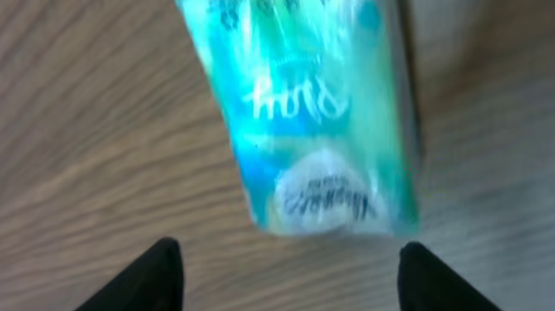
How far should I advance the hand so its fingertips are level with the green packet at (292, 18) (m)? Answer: 0.022 meters.
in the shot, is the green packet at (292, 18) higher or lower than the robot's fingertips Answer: Higher.
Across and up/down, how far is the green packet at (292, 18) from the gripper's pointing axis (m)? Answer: 0.002 meters left and 0.051 meters up.
